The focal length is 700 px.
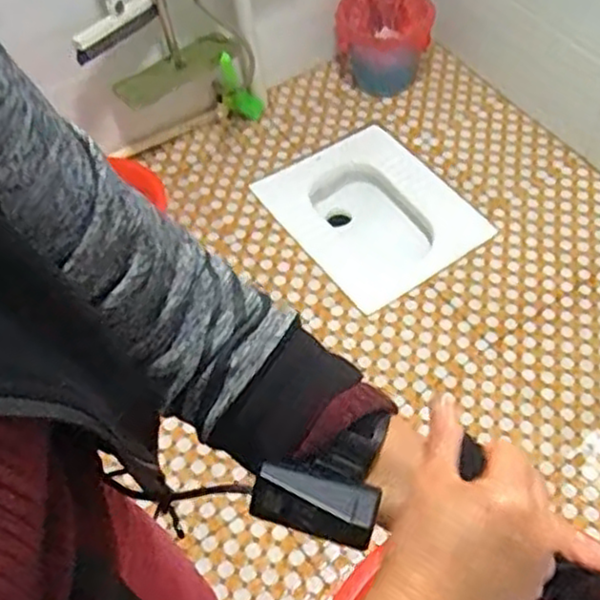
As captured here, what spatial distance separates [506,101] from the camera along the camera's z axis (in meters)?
1.94

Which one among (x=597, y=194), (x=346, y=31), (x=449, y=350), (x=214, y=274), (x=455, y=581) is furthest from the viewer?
(x=346, y=31)

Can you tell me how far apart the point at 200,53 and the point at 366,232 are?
59.9cm

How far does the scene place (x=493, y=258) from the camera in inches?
65.69

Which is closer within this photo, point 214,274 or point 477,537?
point 477,537

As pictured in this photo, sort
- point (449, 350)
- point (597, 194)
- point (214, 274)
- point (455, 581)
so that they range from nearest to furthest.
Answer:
point (455, 581) < point (214, 274) < point (449, 350) < point (597, 194)

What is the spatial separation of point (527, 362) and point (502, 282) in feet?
0.73

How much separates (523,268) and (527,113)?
51.9 cm

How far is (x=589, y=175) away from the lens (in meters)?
1.80

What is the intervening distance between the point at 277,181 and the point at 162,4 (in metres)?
0.52

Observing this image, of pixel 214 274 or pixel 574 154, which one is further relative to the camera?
pixel 574 154

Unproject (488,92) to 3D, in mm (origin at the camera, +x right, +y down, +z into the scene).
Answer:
(539, -587, 1987)

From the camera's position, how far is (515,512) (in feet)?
1.07

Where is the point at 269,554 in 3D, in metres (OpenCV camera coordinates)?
(-0.055, 0.481, 1.315)

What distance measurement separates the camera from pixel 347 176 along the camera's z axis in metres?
1.93

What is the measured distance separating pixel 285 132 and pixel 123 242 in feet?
5.60

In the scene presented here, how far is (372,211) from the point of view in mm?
1891

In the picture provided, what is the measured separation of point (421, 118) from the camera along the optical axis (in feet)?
6.62

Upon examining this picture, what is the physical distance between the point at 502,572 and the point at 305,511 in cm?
10.9

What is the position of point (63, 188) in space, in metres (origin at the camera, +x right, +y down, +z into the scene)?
(-0.102, -0.048, 0.320)

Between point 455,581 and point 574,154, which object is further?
point 574,154

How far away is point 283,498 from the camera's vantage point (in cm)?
38.2

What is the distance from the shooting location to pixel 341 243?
1.90 metres
